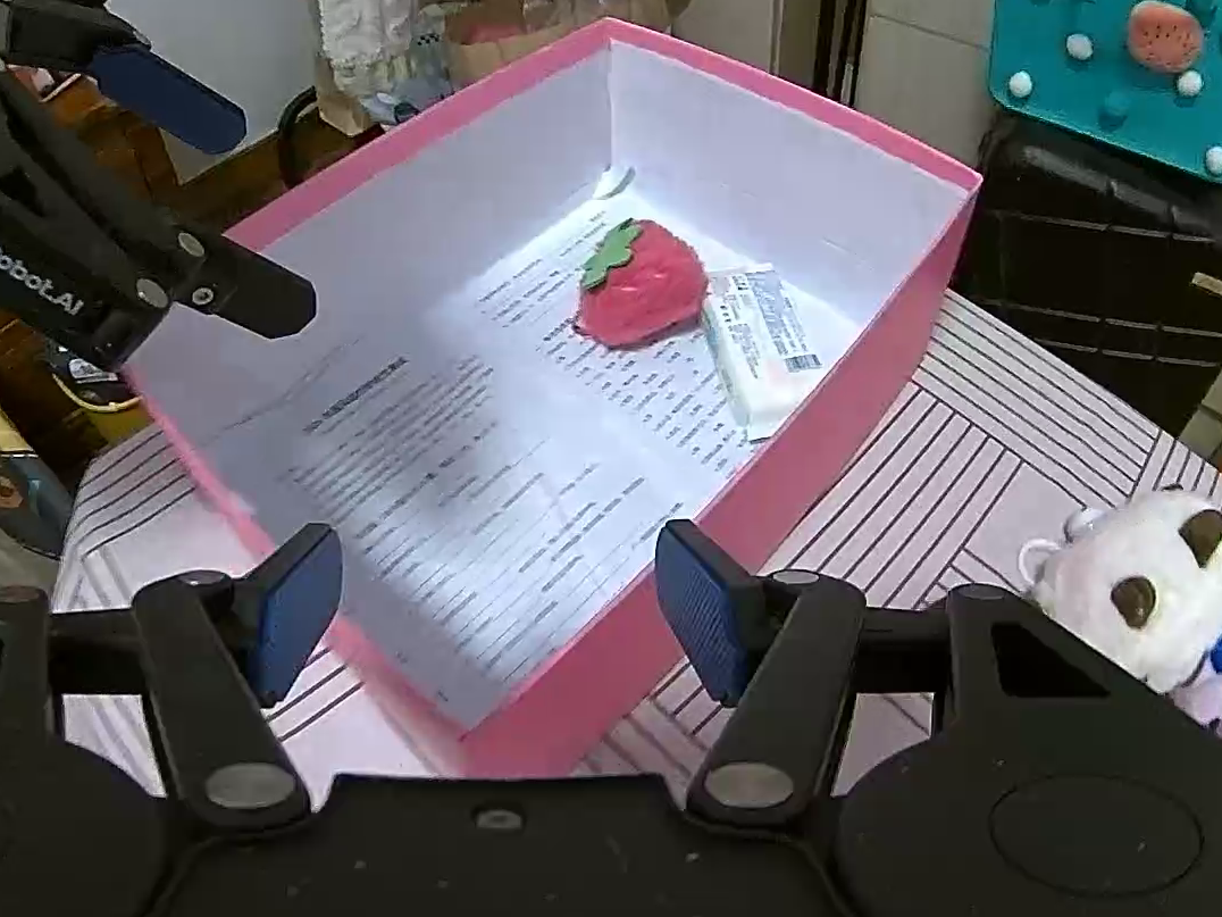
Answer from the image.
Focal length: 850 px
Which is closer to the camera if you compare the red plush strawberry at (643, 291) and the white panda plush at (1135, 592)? The white panda plush
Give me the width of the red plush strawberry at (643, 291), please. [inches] 2.2 inches
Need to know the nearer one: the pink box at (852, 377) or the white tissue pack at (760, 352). The pink box
